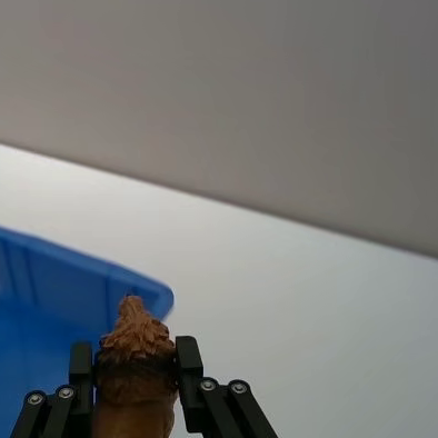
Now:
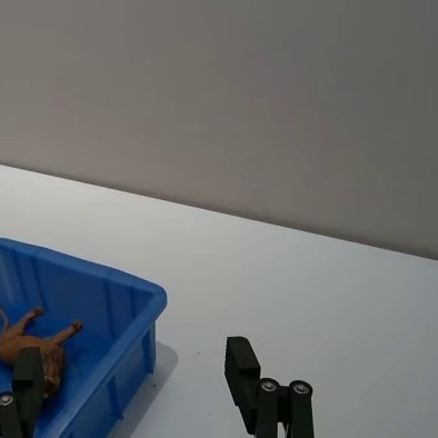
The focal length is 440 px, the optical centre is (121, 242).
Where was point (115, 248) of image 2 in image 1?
[109, 237]
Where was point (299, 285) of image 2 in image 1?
[303, 283]
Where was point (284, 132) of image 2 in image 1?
[293, 122]
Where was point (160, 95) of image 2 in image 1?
[163, 75]
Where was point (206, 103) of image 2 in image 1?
[212, 87]
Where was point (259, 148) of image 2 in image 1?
[266, 137]
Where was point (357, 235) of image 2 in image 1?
[361, 232]
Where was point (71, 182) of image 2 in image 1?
[63, 164]
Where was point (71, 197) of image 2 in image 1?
[63, 180]
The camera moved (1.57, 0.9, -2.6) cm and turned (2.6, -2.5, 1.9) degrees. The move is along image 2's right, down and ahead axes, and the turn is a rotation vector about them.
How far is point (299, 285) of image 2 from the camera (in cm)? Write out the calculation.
Match in image 1: (303, 283)
Lens distortion: small
Corrected for the turn = (303, 283) rotated by (-2.6, 2.5, -1.9) degrees = (329, 298)
Disparity in x = 329 - 299 = 30 px
Pixels from centre = 329 - 121 = 208 px
Depth = (focal length · move right - pixels from centre · move ahead) / disparity = (440 · 1.57 - 208 · (-2.6)) / 30 = (690.8 - (-540.8)) / 30 = 1231.6 / 30 = 41.1 cm
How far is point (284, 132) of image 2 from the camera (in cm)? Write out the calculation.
Match in image 1: (293, 122)
Lens distortion: small
Corrected for the turn = (293, 122) rotated by (-2.6, 2.5, -1.9) degrees = (310, 135)
Disparity in x = 310 - 284 = 26 px
Pixels from centre = 310 - 121 = 189 px
Depth = (focal length · move right - pixels from centre · move ahead) / disparity = (440 · 1.57 - 189 · (-2.6)) / 26 = (690.8 - (-491.4)) / 26 = 1182.2 / 26 = 45.5 cm
